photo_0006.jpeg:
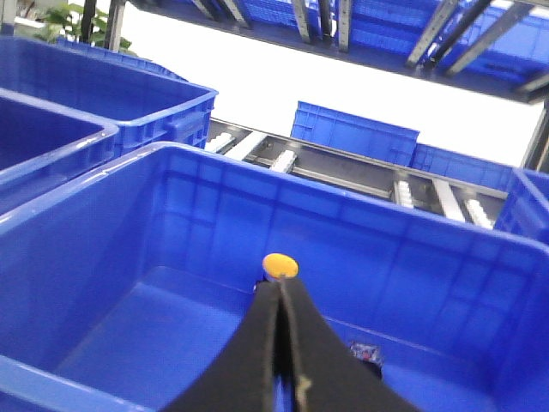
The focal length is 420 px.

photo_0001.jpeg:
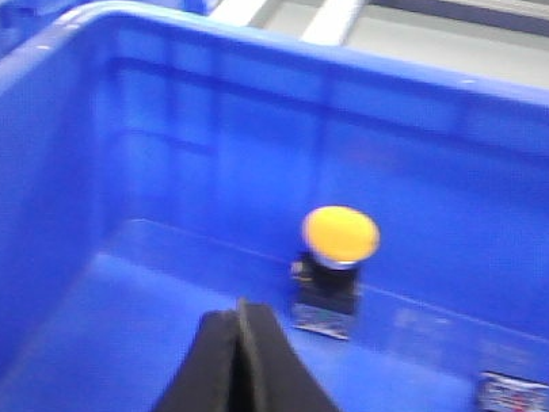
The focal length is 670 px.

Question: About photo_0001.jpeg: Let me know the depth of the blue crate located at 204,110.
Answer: 387 millimetres

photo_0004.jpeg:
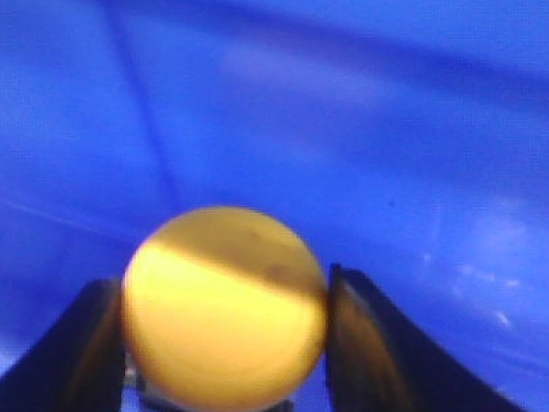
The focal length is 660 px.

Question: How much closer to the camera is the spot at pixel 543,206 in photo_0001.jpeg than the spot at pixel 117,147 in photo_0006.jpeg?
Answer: 129 millimetres

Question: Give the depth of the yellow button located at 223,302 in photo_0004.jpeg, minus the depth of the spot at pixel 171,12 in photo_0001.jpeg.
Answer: -252 millimetres

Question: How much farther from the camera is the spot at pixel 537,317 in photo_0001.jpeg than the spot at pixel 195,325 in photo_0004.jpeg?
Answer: 295 millimetres

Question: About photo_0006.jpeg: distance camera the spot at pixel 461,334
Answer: 464 millimetres

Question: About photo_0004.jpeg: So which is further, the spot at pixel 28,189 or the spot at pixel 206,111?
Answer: the spot at pixel 28,189

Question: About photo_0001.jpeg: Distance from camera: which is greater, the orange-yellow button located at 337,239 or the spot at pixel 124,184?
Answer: the spot at pixel 124,184

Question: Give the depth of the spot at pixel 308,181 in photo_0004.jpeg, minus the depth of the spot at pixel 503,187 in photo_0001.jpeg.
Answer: -231 millimetres

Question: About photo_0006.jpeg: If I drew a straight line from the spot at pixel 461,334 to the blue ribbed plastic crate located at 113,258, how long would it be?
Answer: 374 millimetres

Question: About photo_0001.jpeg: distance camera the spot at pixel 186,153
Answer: 412 millimetres

